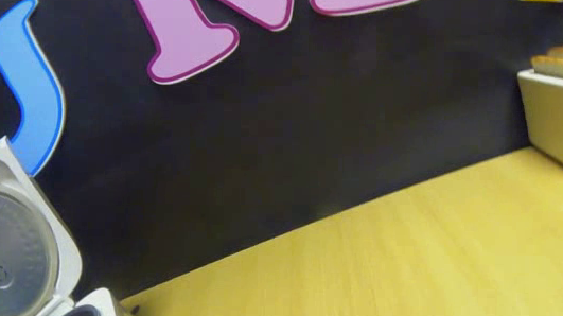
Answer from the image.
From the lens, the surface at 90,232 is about 20 in away.
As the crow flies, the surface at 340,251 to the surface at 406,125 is 9 in.
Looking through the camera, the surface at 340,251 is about 18 in away.
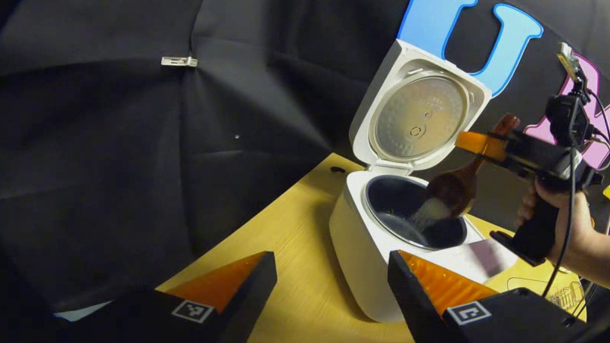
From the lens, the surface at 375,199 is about 18 in away.
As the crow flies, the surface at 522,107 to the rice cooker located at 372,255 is 20 in.
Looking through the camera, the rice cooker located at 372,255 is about 11 in away.
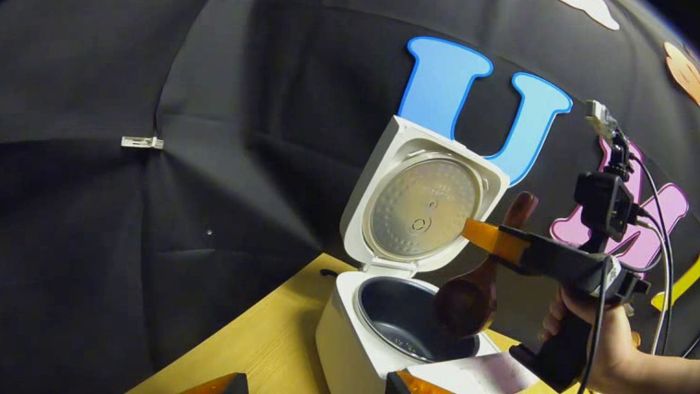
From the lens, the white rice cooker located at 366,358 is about 10 in away.
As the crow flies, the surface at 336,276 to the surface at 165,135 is 22 in.
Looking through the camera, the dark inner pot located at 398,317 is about 19 in away.
